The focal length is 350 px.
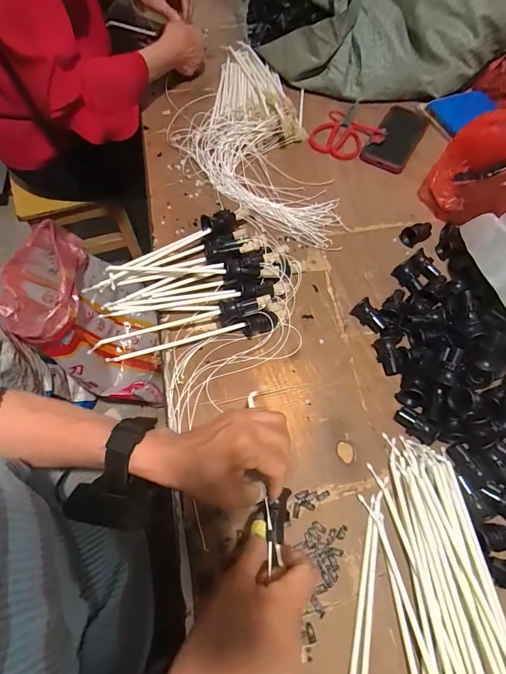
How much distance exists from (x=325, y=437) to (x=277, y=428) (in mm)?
120

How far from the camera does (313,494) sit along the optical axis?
1.269ft

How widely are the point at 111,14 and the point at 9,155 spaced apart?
0.39 meters

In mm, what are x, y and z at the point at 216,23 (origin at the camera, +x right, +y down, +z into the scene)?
(-85, -729, 822)

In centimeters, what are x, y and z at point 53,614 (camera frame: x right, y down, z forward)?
(-12.4, 17.3, 22.0)

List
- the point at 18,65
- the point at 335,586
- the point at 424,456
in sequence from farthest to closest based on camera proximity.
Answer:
the point at 18,65
the point at 424,456
the point at 335,586

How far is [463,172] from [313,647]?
674mm

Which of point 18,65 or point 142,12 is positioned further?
point 142,12

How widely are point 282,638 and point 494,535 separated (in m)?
0.26

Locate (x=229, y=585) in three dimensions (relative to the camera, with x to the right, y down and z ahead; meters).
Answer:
(-0.018, 0.192, 0.272)

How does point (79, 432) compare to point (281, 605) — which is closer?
point (281, 605)

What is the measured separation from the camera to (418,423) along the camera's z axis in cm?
40.7

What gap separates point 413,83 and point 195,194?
47.4 cm

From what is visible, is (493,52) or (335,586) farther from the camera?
(493,52)

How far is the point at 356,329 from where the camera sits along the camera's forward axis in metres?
0.48

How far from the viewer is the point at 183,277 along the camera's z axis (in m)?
0.48

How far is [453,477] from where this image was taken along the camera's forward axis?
0.38 m

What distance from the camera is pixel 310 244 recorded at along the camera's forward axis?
21.31 inches

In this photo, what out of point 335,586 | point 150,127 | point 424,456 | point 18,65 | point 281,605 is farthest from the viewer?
point 150,127

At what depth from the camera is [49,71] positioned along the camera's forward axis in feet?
1.67

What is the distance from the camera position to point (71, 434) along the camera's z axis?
293mm

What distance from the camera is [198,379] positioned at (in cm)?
43.4

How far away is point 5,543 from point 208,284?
13.63 inches
